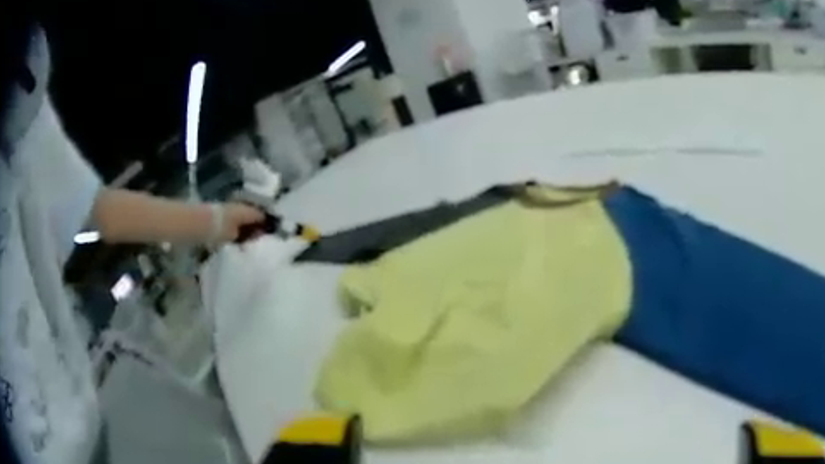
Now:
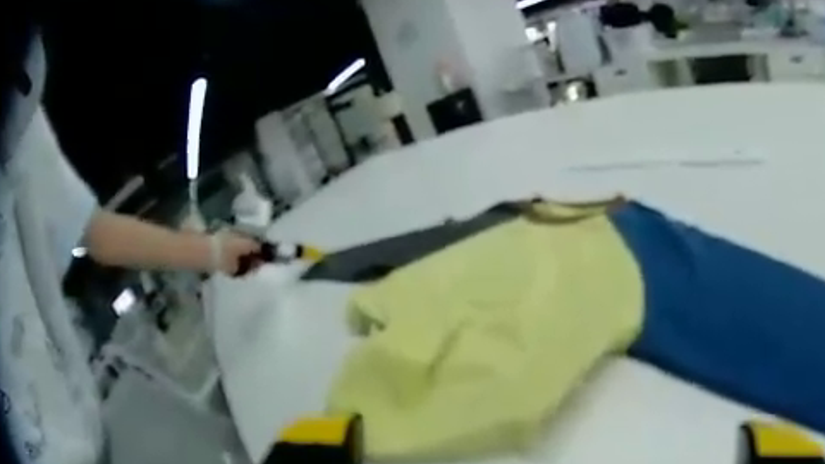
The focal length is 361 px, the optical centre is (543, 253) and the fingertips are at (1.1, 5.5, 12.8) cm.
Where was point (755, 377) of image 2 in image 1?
[741, 368]
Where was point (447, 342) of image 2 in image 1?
[435, 325]
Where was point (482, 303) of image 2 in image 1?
[474, 285]
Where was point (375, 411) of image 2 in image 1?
[362, 394]
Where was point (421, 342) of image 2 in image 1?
[410, 325]
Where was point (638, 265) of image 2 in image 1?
[628, 250]
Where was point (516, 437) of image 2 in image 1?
[498, 421]
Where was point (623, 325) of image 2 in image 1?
[610, 311]
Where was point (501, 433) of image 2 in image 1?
[484, 418]
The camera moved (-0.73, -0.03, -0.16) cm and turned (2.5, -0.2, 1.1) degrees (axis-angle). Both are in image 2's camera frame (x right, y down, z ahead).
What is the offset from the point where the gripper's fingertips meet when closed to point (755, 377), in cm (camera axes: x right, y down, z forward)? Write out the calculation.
Match in image 1: (741, 368)
Lens distortion: too large to triangulate
Depth by eye ≈ 18.0 cm
Right of the camera ≈ 12.7 cm
Down from the camera ≈ 7.4 cm
Offset = (right, down, depth) - fingertips = (12.7, 7.4, 18.0) - (1.1, 5.5, 12.8) = (11.6, 1.9, 5.2) cm
Between the fingers? no
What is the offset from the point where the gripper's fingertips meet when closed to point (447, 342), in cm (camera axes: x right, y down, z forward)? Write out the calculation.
Match in image 1: (435, 325)
Lens distortion: small
Without the rotation = (435, 325) rotated by (-2.5, 0.2, -1.1) degrees = (437, 344)
Disparity in x = 437 - 447 = -10 px
Pixels from centre = 437 - 543 = -106 px
Depth = (focal length * move right - pixels from centre * move ahead) / disparity = (361 * (-0.73) - (-106) * (-0.16)) / (-10) = (-263.53 - 16.96) / (-10) = -280.49 / (-10) = 28.0 cm
Right of the camera ≈ -7.8 cm
Down from the camera ≈ 7.3 cm
Offset = (right, down, depth) - fingertips = (-7.8, 7.3, 28.0) - (1.1, 5.5, 12.8) = (-8.9, 1.8, 15.2) cm
Between the fingers? no
